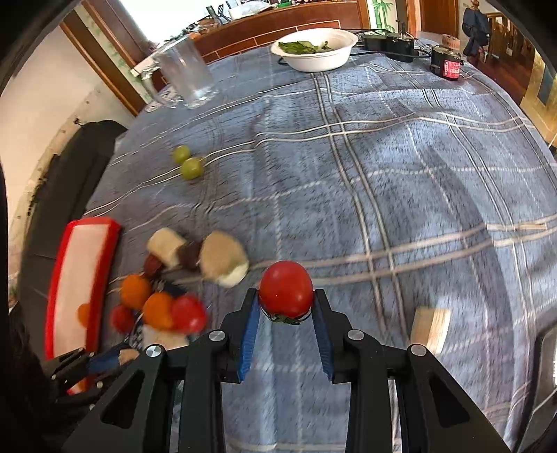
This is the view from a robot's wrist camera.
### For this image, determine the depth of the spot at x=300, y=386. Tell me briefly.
The camera is 12.5 centimetres from the spot at x=300, y=386.

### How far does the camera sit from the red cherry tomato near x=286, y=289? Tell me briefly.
Looks like 10.5 centimetres.

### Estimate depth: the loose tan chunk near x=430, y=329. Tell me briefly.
Depth: 9.9 centimetres.

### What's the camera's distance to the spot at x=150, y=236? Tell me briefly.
Looks like 22.0 centimetres.

